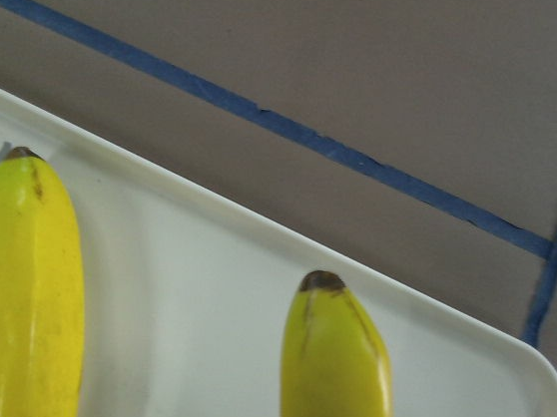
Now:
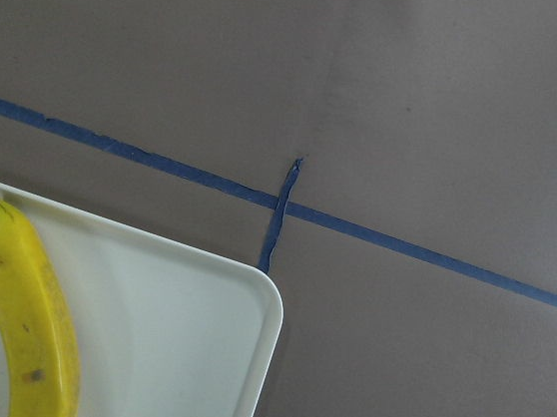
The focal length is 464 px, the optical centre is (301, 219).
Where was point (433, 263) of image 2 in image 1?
out of view
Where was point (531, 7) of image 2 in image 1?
out of view
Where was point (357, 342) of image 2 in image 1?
out of view
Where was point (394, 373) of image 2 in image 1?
out of view
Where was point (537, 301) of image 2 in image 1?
out of view
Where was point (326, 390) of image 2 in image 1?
out of view
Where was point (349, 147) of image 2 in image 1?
out of view
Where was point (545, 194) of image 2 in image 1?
out of view
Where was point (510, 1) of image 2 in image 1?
out of view
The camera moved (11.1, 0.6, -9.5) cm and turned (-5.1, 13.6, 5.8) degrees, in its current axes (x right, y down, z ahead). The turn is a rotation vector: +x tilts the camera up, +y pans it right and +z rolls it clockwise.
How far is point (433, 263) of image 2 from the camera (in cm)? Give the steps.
In image 1: out of view, so can't triangulate
Depth by eye ≈ 37.8 cm
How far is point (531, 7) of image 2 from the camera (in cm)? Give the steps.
In image 1: out of view, so can't triangulate
Depth by eye ≈ 42.7 cm
